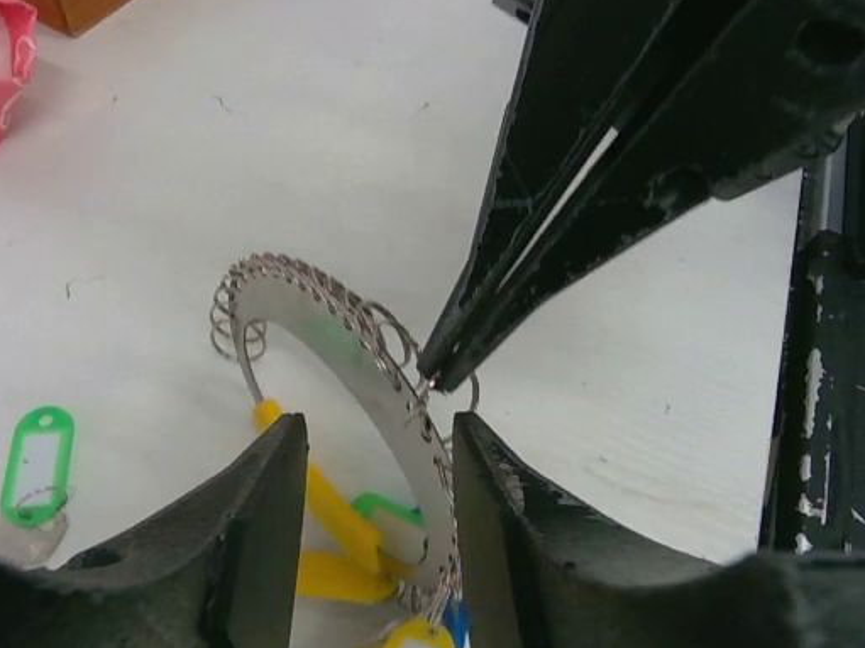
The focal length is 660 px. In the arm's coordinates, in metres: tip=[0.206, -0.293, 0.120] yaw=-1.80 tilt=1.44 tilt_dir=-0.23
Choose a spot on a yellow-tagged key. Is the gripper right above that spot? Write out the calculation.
Yellow-tagged key: pixel (330, 577)
Spot straight below the gripper: (371, 536)
Gap right in the image ≈ -0.014 m
Gap up in the image ≈ -0.011 m
Image right, in the arm's axes = (cos(yaw), sin(yaw)) = (cos(-1.80), sin(-1.80)) = (-0.227, -0.974)
Image up, in the arm's axes = (-sin(yaw), cos(yaw)) = (0.974, -0.227)
Move = gap right × image right + gap up × image up = -0.014 × (-0.227, -0.974) + (-0.011) × (0.974, -0.227) = (-0.008, 0.016) m
Goal = tip + move = (0.206, -0.293) + (-0.008, 0.016) = (0.198, -0.277) m
Distance to move = √((-0.008)² + 0.016²) = 0.018 m
Lined up (within 0.02 m)? 0.018 < 0.02, so yes
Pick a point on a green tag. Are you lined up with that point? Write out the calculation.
Green tag: pixel (36, 469)
Spot straight below the gripper: (371, 536)
Gap right in the image ≈ -0.127 m
Gap up in the image ≈ 0.028 m
Image right, in the arm's axes = (cos(yaw), sin(yaw)) = (cos(-1.80), sin(-1.80)) = (-0.227, -0.974)
Image up, in the arm's axes = (-sin(yaw), cos(yaw)) = (0.974, -0.227)
Move = gap right × image right + gap up × image up = -0.127 × (-0.227, -0.974) + 0.028 × (0.974, -0.227) = (0.056, 0.117) m
Goal = tip + move = (0.206, -0.293) + (0.056, 0.117) = (0.262, -0.176) m
Distance to move = √(0.056² + 0.117²) = 0.130 m
Lined up (within 0.02 m)? 0.130 ≥ 0.02, so no
